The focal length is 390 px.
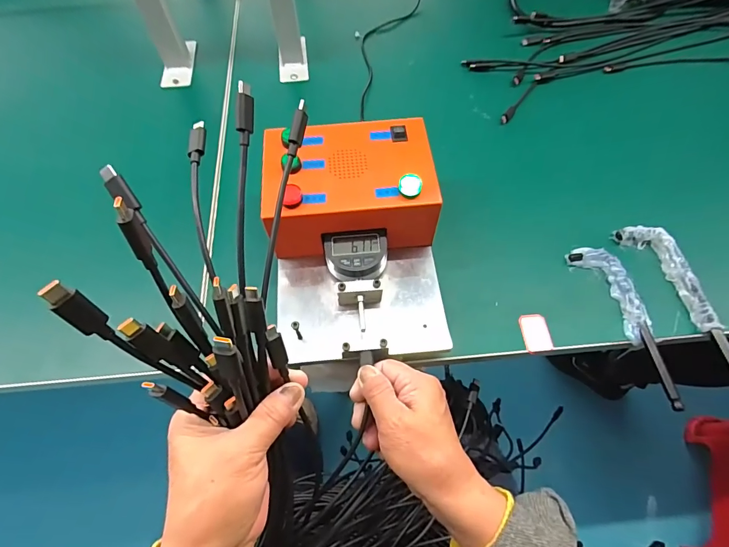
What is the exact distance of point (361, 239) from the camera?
351 mm

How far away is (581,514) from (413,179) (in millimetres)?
1317

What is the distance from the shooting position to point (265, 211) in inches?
12.91

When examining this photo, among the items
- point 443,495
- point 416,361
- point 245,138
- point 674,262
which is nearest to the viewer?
point 245,138

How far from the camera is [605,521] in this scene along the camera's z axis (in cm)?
112.9

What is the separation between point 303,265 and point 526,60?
452 millimetres

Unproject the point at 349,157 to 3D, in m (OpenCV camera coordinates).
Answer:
(-0.013, -0.104, 0.351)

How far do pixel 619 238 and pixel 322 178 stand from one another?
312 millimetres

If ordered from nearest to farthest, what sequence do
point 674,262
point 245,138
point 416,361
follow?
point 245,138 → point 416,361 → point 674,262

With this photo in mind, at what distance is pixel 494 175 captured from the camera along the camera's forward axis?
1.547 feet

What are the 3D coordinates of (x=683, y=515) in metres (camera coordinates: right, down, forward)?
(0.811, 0.616, 0.993)

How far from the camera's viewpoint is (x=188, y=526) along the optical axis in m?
0.20

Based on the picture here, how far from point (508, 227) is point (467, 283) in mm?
90

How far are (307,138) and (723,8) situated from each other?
73.7 centimetres

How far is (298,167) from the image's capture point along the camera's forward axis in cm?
34.4

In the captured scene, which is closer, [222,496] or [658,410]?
[222,496]

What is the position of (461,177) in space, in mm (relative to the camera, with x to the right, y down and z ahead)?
(117, -116, 470)

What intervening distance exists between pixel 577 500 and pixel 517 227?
1148 mm

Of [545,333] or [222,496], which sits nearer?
[222,496]

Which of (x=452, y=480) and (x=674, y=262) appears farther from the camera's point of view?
(x=674, y=262)

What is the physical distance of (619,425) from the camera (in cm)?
110.7

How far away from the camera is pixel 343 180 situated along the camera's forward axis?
338mm

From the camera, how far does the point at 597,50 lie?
1.824 ft
